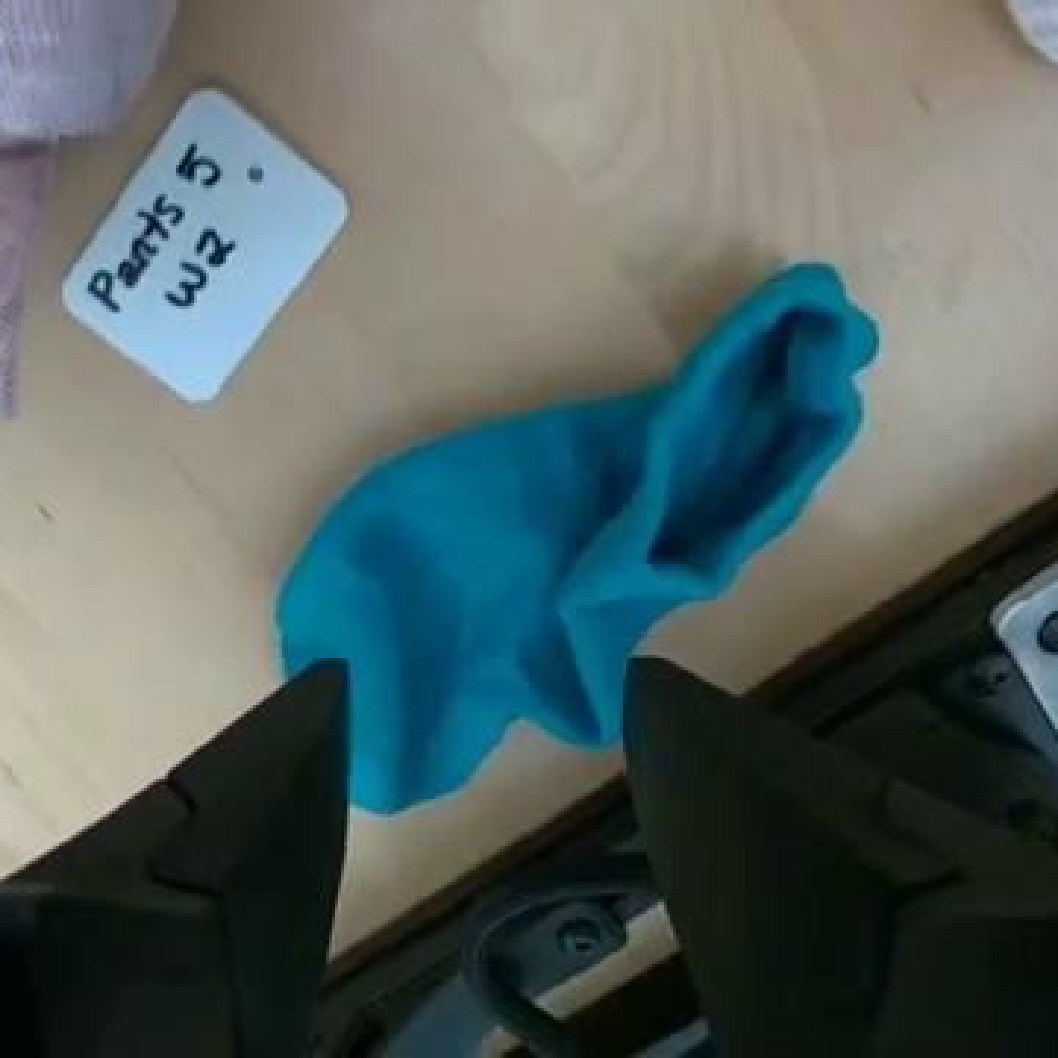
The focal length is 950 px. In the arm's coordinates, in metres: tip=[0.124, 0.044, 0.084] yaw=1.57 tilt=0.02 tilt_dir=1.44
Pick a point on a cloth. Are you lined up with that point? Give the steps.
Cloth: pixel (495, 568)
Where the gripper would land: (441, 486)
Offset right in the picture ~ 0.010 m
Offset up in the picture ~ -0.016 m
Picture right, in the arm's axes = (cos(yaw), sin(yaw)) = (cos(1.57), sin(1.57)) = (0.001, 1.000)
Picture up, in the arm's axes = (-sin(yaw), cos(yaw)) = (-1.000, 0.001)
Move = offset right * picture right + offset up * picture up = 0.010 * (0.001, 1.000) + (-0.016) * (-1.000, 0.001) = (0.016, 0.010) m
Goal = tip + move = (0.124, 0.044) + (0.016, 0.010) = (0.140, 0.054) m
Length of the move = sqrt(0.016**2 + 0.010**2) = 0.019 m
Lined up (within 0.02 m)? 0.019 < 0.02, so yes
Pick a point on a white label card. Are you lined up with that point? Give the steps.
White label card: pixel (221, 224)
Where the gripper would land: (441, 486)
Offset right in the picture ~ -0.042 m
Offset up in the picture ~ 0.048 m
Picture right, in the arm's axes = (cos(yaw), sin(yaw)) = (cos(1.57), sin(1.57)) = (0.001, 1.000)
Picture up, in the arm's axes = (-sin(yaw), cos(yaw)) = (-1.000, 0.001)
Move = offset right * picture right + offset up * picture up = -0.042 * (0.001, 1.000) + 0.048 * (-1.000, 0.001) = (-0.048, -0.042) m
Goal = tip + move = (0.124, 0.044) + (-0.048, -0.042) = (0.076, 0.002) m
Length of the move = sqrt((-0.048)**2 + (-0.042)**2) = 0.064 m
Lined up (within 0.02 m)? 0.064 >= 0.02, so no
